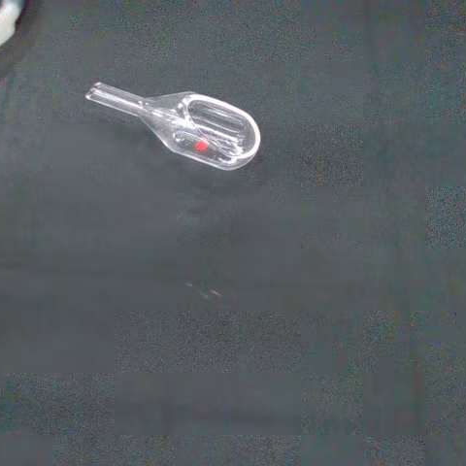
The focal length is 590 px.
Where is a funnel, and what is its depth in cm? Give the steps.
Pixel: (199, 126)
Opposite edges: (93, 87), (258, 149)
Apparent size = √((258 − 93)² + (149 − 87)²) = 176 px
True size ≈ 10.8 cm
Distance from the camera = focal length × true size ÷ apparent size = 590 × 10.8 ÷ 176 = 36.2 cm
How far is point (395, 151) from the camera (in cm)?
35.6
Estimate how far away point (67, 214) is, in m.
0.33
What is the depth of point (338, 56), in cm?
39.1
